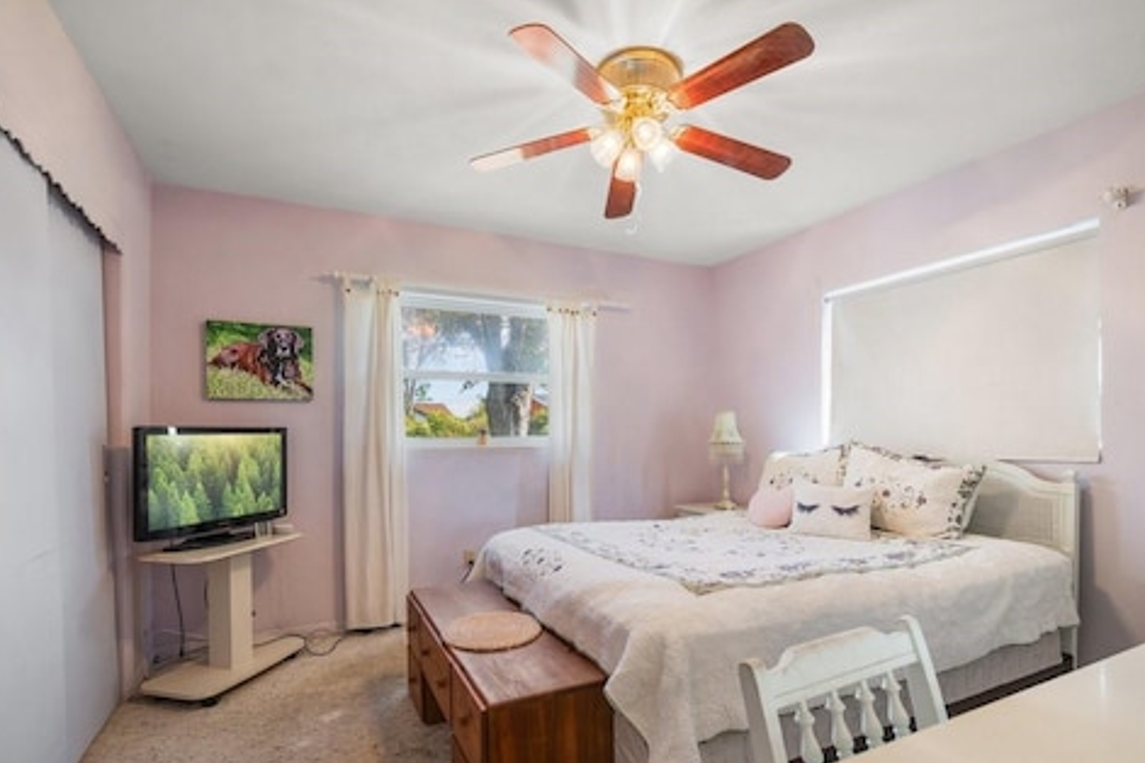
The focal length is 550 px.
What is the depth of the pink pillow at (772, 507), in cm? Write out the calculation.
Edge pixels: (747, 507), (792, 507)
Physical size ≈ 25.5 cm
Size in the image = 792 − 747 = 45 px
Distance = focal length × physical size / size in the image = 550 × 25.5 / 45 = 311.7 cm
